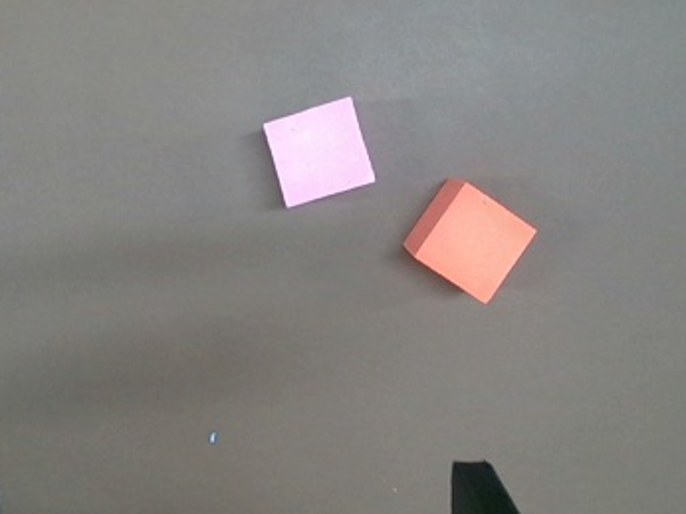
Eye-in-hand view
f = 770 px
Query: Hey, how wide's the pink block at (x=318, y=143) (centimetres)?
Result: Around 6.0cm, I'd say.
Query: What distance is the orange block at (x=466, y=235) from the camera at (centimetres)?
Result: 51.9cm from the camera.
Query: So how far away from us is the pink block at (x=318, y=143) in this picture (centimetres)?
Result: The pink block at (x=318, y=143) sits about 52.0cm away.
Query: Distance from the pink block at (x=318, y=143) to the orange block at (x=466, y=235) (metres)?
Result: That's roughly 0.118m.
